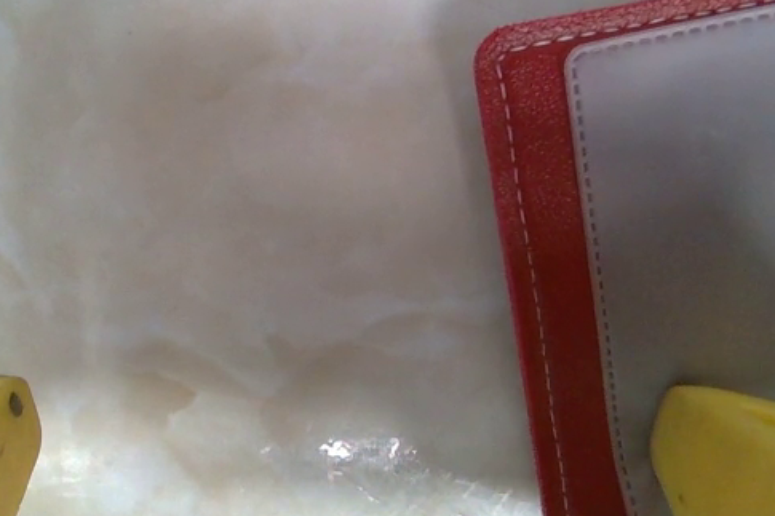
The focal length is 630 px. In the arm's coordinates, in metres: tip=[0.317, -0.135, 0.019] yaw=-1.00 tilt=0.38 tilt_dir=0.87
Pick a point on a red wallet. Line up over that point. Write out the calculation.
Red wallet: at (670, 91)
Spot straight below the gripper: (354, 388)
Offset right in the image ≈ 0.044 m
Offset up in the image ≈ 0.049 m
Image right, in the arm's axes = (cos(yaw), sin(yaw)) = (cos(-1.00), sin(-1.00)) = (0.540, -0.841)
Image up, in the arm's axes = (-sin(yaw), cos(yaw)) = (0.841, 0.540)
Move = offset right × image right + offset up × image up = 0.044 × (0.540, -0.841) + 0.049 × (0.841, 0.540) = (0.065, -0.011) m
Goal = tip + move = (0.317, -0.135) + (0.065, -0.011) = (0.382, -0.146) m
Length of the move = √(0.065² + (-0.011)²) = 0.066 m
Lined up to begin with (within 0.02 m)? 0.066 ≥ 0.02, so no
